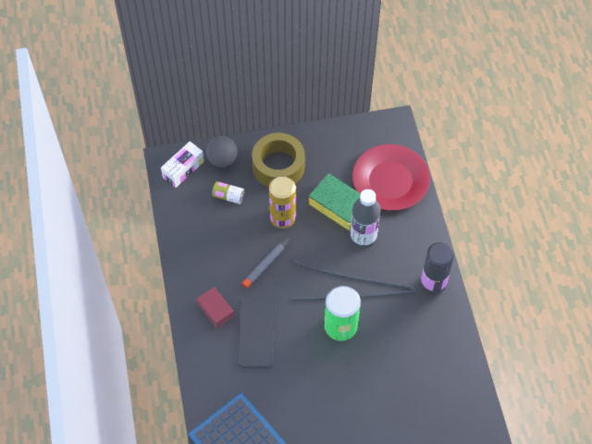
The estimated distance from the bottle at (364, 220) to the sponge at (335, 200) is 0.14 meters.
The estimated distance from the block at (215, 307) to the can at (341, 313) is 0.27 meters.
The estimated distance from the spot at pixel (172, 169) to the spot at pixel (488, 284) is 1.30 meters.
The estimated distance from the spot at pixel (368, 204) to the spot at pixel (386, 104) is 1.50 meters.
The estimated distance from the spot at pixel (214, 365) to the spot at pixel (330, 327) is 0.24 meters.
